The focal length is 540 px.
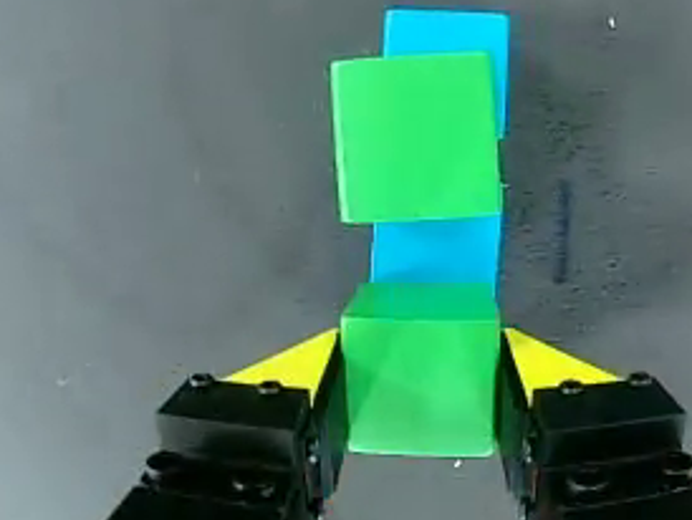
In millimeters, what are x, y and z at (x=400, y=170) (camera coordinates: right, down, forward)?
(9, -16, 93)

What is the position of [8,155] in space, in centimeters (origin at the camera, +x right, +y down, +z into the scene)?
(-13.7, -3.3, 18.1)

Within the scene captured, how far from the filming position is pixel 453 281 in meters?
0.12

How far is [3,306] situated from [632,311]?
24.0 cm

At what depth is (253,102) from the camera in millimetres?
155

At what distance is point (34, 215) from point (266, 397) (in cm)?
15.3

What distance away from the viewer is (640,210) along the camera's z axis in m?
0.14

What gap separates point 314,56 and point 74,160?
0.10 metres

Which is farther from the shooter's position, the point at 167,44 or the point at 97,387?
the point at 97,387

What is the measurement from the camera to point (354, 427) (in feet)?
0.33

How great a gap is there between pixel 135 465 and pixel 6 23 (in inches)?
7.19

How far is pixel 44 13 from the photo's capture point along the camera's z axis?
16.6cm

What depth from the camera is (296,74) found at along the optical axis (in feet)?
0.49

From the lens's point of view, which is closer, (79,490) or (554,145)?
(554,145)

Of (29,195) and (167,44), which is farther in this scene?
(29,195)

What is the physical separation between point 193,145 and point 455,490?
143 mm

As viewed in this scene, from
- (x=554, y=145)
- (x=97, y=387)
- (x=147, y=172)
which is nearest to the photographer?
(x=554, y=145)

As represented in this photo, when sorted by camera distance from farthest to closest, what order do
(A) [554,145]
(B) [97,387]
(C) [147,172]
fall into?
1. (B) [97,387]
2. (C) [147,172]
3. (A) [554,145]

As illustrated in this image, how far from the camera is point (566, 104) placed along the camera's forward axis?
0.450 feet

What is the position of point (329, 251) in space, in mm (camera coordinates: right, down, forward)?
(-5, -3, 160)

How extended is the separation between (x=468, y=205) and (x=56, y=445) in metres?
0.22

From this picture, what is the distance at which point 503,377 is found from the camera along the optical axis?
97 millimetres

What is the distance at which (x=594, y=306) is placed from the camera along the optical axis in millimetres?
148
